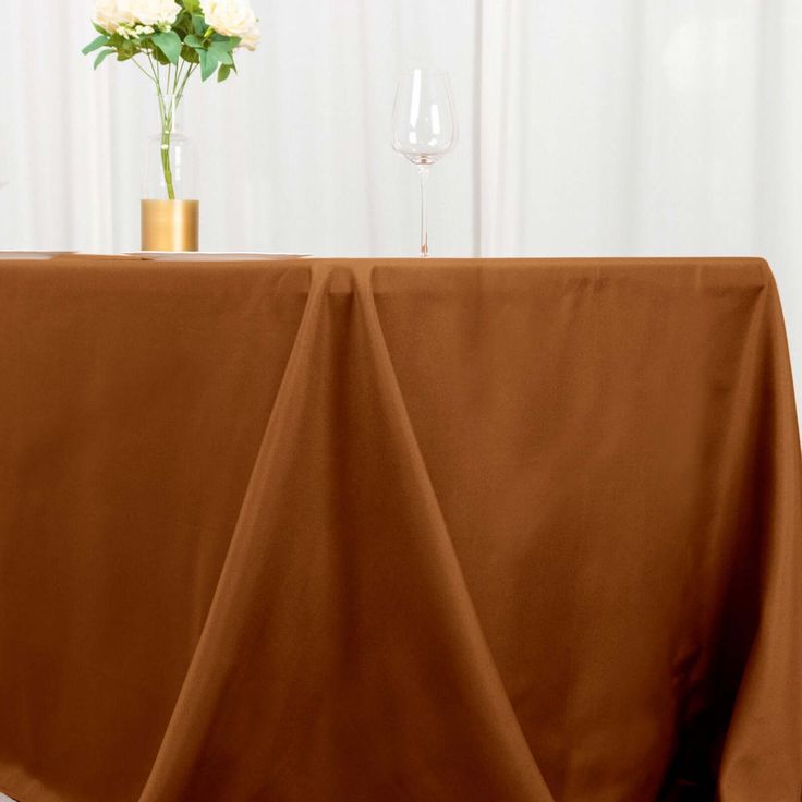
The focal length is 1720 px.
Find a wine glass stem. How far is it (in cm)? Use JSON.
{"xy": [424, 210], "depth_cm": 218.7}
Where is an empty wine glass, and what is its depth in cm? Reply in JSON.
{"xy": [423, 129], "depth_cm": 222.2}
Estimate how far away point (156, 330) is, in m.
1.914
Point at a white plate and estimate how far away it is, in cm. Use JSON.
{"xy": [207, 255], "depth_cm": 203.9}
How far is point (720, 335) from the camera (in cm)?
198.4
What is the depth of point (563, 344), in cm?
191.7
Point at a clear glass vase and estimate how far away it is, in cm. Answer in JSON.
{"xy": [170, 184], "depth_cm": 234.0}
